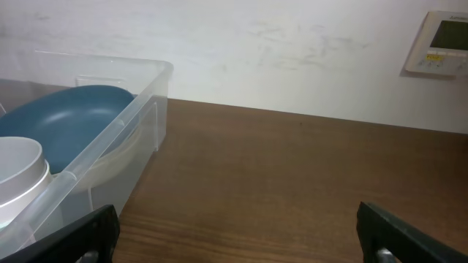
Measured from the fingertips, the white bowl at 22,157 is 199 mm away.
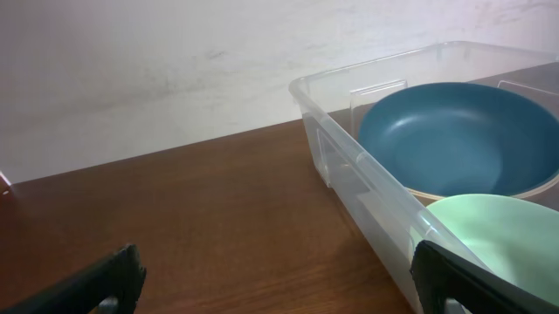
Measured from the fingertips, the pale green bowl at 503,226 is 232 mm away.
